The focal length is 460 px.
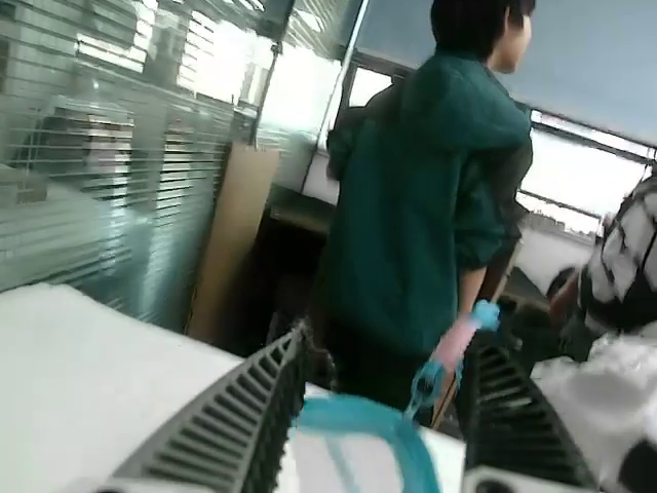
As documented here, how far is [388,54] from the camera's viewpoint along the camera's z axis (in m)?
2.001

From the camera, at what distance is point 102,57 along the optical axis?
2.354 ft

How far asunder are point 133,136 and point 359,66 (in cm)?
141.5

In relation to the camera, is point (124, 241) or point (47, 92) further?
point (124, 241)

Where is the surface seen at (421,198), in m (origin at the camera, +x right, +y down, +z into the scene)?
(0.184, -0.099, 0.918)

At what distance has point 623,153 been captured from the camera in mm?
1956

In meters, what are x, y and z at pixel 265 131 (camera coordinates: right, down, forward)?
(-0.183, -0.339, 1.348)

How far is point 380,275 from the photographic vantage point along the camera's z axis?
99.4 centimetres

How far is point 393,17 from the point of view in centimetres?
196.7

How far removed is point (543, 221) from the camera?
2.087 metres

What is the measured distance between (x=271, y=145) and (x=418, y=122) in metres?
0.640

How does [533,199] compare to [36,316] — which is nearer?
[36,316]

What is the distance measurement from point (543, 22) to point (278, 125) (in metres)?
1.264

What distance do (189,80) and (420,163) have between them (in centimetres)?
49.4

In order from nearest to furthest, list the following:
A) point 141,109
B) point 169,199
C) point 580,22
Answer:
point 141,109 → point 169,199 → point 580,22

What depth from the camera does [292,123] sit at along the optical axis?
1509 millimetres

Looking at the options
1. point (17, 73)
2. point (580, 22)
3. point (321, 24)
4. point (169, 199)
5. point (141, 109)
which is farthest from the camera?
point (580, 22)

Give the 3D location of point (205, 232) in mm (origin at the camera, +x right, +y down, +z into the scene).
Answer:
(-324, -43, 1226)

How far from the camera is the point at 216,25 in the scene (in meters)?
0.946

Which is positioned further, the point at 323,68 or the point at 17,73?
the point at 323,68

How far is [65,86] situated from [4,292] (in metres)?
0.316

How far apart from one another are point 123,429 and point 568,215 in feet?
6.728

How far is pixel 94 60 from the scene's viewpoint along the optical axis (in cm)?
71.0
